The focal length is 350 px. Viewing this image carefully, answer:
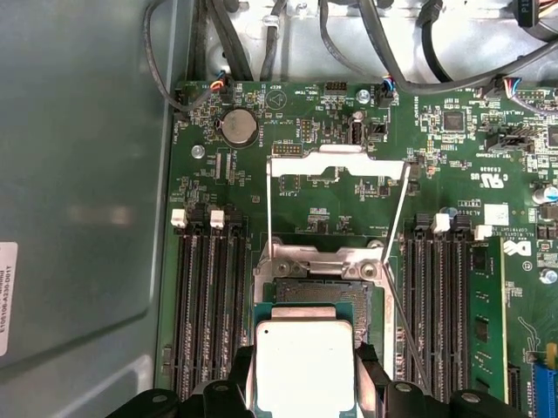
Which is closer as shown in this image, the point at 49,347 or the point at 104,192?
the point at 49,347

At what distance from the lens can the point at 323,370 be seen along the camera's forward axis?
0.423 ft

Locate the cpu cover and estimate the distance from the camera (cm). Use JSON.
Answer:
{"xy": [336, 159], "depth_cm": 14.5}

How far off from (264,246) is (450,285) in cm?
10.1

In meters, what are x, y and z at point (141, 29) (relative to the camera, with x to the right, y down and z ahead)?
(-0.066, -0.090, 0.166)

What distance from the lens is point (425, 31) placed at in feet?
0.678

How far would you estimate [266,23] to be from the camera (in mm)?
219

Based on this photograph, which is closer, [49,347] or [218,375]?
[49,347]

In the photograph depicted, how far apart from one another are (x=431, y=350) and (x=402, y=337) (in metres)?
0.016

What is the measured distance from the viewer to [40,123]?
0.102m

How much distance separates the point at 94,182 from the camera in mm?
131

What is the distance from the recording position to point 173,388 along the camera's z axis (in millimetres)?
184

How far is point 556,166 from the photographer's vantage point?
190 millimetres

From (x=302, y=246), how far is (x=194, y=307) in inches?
2.68

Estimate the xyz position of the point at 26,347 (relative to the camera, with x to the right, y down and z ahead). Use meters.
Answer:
(-0.073, 0.039, 0.099)

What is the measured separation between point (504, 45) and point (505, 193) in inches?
3.87

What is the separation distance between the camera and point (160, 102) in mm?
193

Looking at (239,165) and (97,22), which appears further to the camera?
(239,165)
